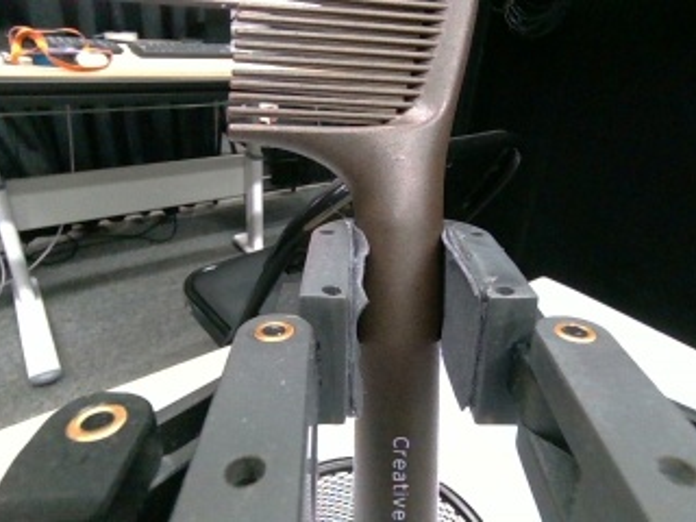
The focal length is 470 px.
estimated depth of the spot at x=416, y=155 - 9.7 centimeters
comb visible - yes
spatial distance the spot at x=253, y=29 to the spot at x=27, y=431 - 34.6 centimeters
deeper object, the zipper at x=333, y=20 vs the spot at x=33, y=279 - not found
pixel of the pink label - not in the image
